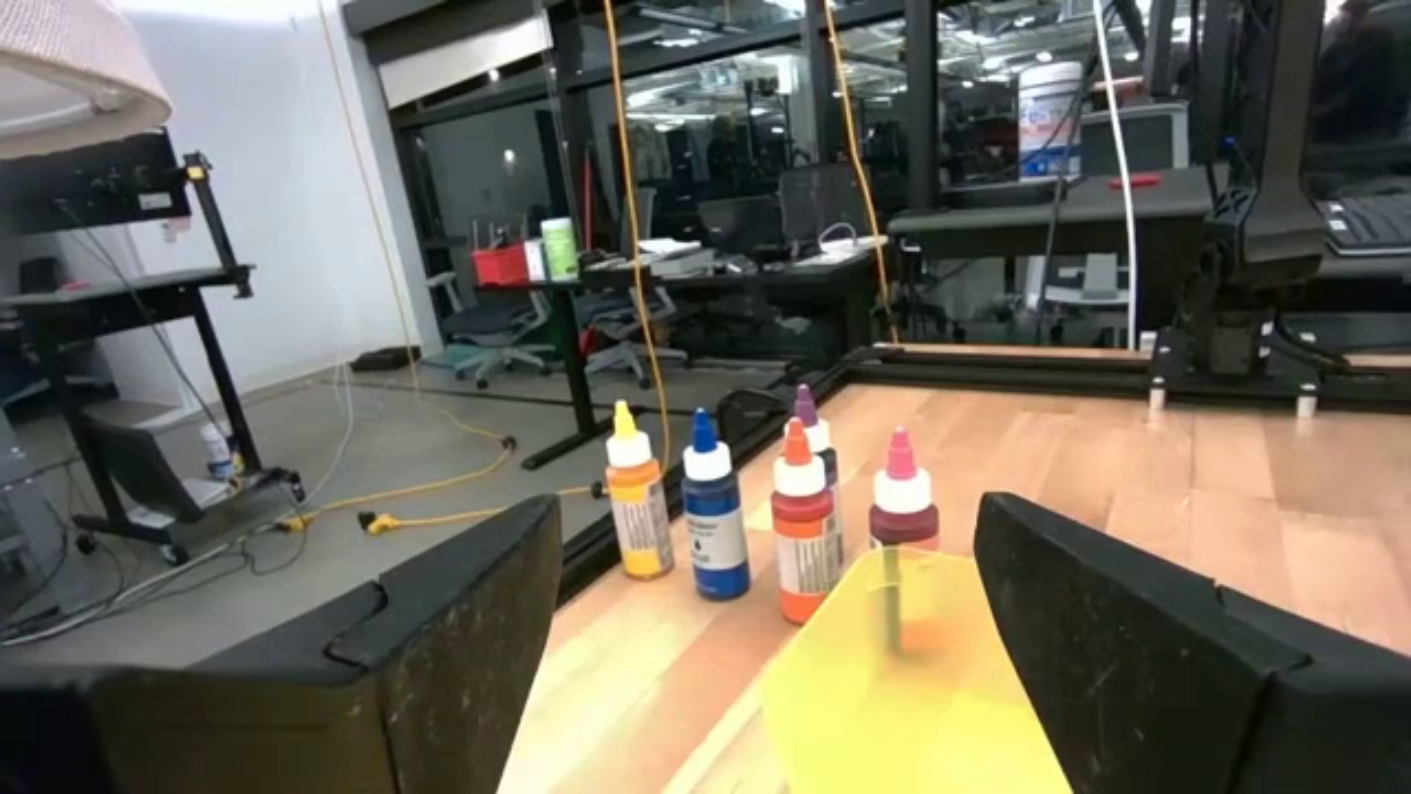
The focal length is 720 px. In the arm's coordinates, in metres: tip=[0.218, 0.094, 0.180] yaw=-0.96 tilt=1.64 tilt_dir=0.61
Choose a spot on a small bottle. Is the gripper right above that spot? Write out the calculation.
Small bottle: pixel (713, 484)
Where the gripper would land: below the image
Error right in the image ≈ -0.022 m
Error up in the image ≈ 0.306 m
Image right, in the arm's axes = (cos(yaw), sin(yaw)) = (cos(-0.96), sin(-0.96)) = (0.574, -0.819)
Image up, in the arm's axes = (-sin(yaw), cos(yaw)) = (0.819, 0.574)
Move = error right × image right + error up × image up = -0.022 × (0.574, -0.819) + 0.306 × (0.819, 0.574) = (0.238, 0.194) m
New position = tip + move = (0.218, 0.094) + (0.238, 0.194) = (0.456, 0.288) m
Length of the move = √(0.238² + 0.194²) = 0.307 m
Lined up (within 0.02 m)? 0.307 ≥ 0.02, so no
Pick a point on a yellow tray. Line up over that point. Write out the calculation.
Yellow tray: pixel (894, 720)
Where the gripper would land: below the image
Error right in the image ≈ 0.059 m
Error up in the image ≈ 0.189 m
Image right, in the arm's axes = (cos(yaw), sin(yaw)) = (cos(-0.96), sin(-0.96)) = (0.574, -0.819)
Image up, in the arm's axes = (-sin(yaw), cos(yaw)) = (0.819, 0.574)
Move = error right × image right + error up × image up = 0.059 × (0.574, -0.819) + 0.189 × (0.819, 0.574) = (0.189, 0.060) m
New position = tip + move = (0.218, 0.094) + (0.189, 0.060) = (0.407, 0.154) m
Length of the move = √(0.189² + 0.060²) = 0.198 m
Lined up to begin with (within 0.02 m)? 0.198 ≥ 0.02, so no
